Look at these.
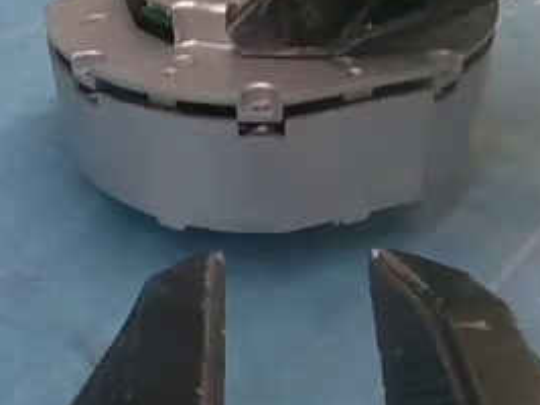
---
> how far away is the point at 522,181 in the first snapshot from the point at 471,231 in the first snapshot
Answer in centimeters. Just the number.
2.4
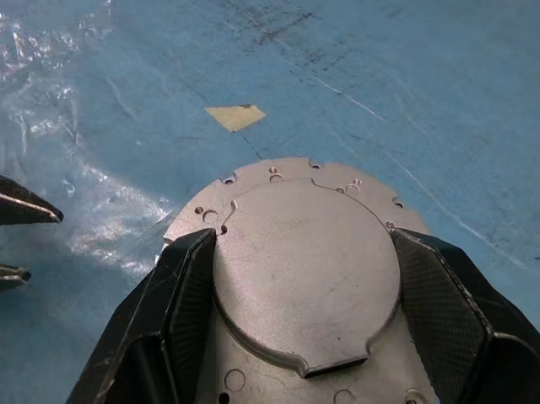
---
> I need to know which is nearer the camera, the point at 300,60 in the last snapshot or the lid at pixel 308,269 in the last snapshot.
lid at pixel 308,269 in the last snapshot
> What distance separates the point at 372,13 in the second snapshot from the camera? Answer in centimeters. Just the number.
24.9
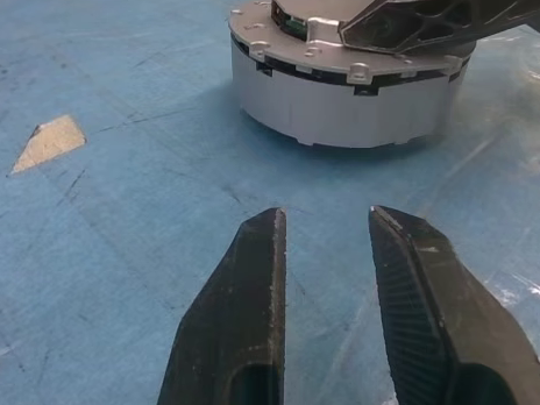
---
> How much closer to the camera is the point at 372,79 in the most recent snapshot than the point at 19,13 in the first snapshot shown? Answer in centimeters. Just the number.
9.5
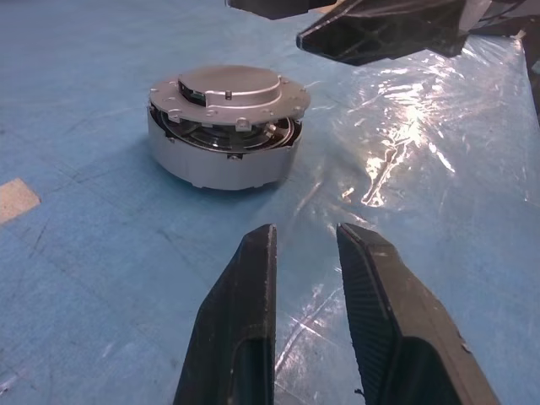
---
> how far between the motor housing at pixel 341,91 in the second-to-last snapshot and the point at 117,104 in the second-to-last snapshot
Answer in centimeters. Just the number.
10.3
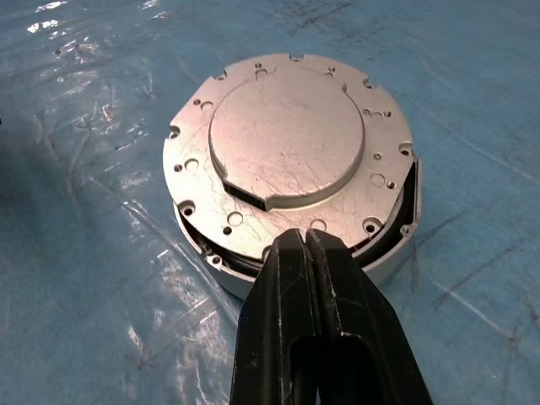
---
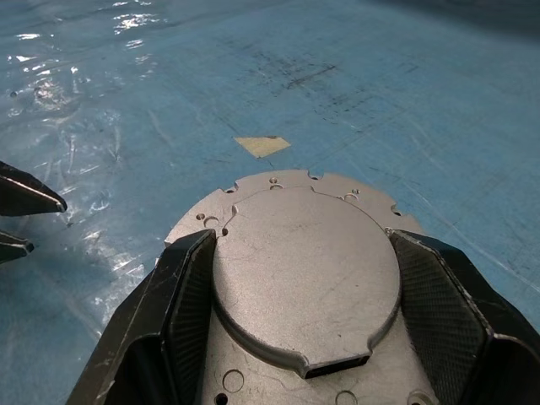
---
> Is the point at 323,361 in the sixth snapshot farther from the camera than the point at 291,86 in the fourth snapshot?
Nope
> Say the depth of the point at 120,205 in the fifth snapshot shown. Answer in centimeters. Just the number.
17.3
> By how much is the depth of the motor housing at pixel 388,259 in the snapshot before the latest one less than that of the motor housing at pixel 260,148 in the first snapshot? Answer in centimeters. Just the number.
3.0
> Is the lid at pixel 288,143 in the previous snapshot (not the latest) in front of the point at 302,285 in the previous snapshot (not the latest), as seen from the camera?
Nope
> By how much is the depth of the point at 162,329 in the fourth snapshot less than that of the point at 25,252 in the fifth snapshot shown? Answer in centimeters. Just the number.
3.0
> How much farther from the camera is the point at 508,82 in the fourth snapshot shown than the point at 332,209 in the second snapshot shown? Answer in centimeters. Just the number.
38.3
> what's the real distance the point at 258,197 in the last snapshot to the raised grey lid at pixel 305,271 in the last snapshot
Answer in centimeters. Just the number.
3.3
